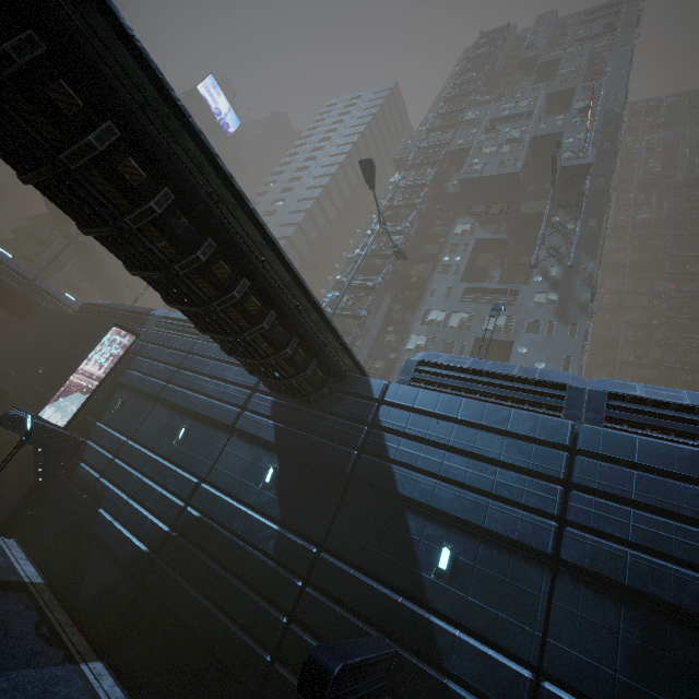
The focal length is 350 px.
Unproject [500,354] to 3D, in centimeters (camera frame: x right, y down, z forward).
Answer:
(1297, 42, 2997)

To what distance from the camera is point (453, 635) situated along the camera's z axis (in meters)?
8.31

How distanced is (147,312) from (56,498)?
12.5m

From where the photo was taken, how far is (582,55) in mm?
44875

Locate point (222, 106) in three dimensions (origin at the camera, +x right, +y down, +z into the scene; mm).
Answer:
(-26258, -50149, 72125)

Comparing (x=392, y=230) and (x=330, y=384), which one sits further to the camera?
(x=392, y=230)

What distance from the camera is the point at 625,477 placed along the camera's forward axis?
28.6ft

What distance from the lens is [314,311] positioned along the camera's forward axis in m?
11.2

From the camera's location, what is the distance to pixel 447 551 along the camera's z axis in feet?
30.7

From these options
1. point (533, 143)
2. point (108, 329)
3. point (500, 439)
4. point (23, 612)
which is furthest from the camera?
point (533, 143)

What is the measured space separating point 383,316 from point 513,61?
51.0 metres

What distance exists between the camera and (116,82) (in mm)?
6191

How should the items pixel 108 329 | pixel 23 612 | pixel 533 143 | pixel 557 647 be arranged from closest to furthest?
pixel 557 647 → pixel 23 612 → pixel 108 329 → pixel 533 143

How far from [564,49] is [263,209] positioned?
159ft

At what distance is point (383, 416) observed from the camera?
1230 cm

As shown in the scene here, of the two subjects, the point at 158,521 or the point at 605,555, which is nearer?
the point at 605,555

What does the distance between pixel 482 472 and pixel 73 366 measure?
26.8 metres

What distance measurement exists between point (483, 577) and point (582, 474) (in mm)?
3684

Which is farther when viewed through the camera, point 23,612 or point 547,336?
point 547,336

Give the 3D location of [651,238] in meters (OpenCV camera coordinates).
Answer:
(48.25, -17.71, 55.84)

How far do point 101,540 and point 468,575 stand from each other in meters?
14.2

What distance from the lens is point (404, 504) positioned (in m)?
10.6

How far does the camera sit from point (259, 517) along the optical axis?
12055 mm
